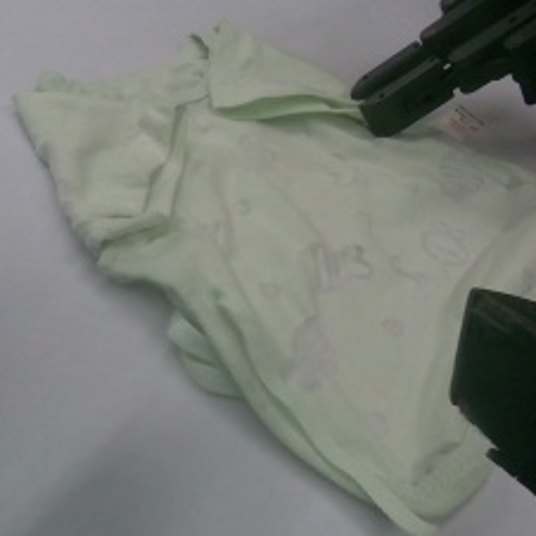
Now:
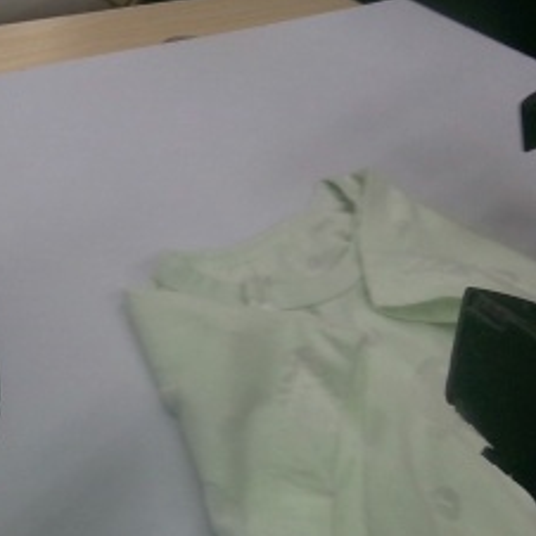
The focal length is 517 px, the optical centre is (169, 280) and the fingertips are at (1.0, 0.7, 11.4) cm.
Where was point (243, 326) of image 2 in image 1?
[98, 105]
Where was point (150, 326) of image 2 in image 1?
[30, 112]
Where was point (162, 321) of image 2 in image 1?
[39, 107]
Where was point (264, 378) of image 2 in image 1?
[112, 137]
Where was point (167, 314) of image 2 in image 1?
[43, 103]
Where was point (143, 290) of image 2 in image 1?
[26, 92]
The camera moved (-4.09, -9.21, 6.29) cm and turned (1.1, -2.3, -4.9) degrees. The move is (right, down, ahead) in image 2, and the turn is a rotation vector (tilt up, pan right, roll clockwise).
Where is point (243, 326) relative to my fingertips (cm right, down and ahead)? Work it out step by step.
In image 1: (98, 105)
Lens distortion: small
With the camera's turn undone = (98, 105) rotated by (-1.1, 2.3, 4.9) degrees = (134, 112)
Parallax in y = 112 − 326 = -214 px
Pixels from centre = 112 − 280 = -168 px
Depth = (focal length × move down − pixels from centre × move ahead) / parallax = (517 × (-9.21) − (-168) × 6.29) / (-214) = (-4761.57 − (-1056.72)) / (-214) = -3704.85 / (-214) = 17.3 cm
Right of the camera = (x − centre x) × depth / focal length = (243 − 169) × 17.3 / 517 = 2.5 cm
Down from the camera = (y − centre y) × depth / focal length = (326 − 280) × 17.3 / 517 = 1.5 cm
From the fingertips = (right, down, depth) − fingertips = (2.5, 1.5, 17.3) − (1.0, 0.7, 11.4) = (1.5, 0.8, 5.9) cm
Between the fingers? no
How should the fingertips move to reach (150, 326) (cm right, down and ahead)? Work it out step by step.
In image 1: (30, 112)
Lens distortion: small
With the camera's turn undone = (30, 112) rotated by (-1.1, 2.3, 4.9) degrees = (67, 114)
Parallax in y = 114 − 326 = -212 px
Pixels from centre = 114 − 280 = -166 px
Depth = (focal length × move down − pixels from centre × move ahead) / parallax = (517 × (-9.21) − (-166) × 6.29) / (-212) = (-4761.57 − (-1044.14)) / (-212) = -3717.43 / (-212) = 17.5 cm
Right of the camera = (x − centre x) × depth / focal length = (150 − 169) × 17.5 / 517 = -0.6 cm
Down from the camera = (y − centre y) × depth / focal length = (326 − 280) × 17.5 / 517 = 1.6 cm
From the fingertips = (right, down, depth) − fingertips = (-0.6, 1.6, 17.5) − (1.0, 0.7, 11.4) = (-1.6, 0.9, 6.1) cm
Between the fingers? no
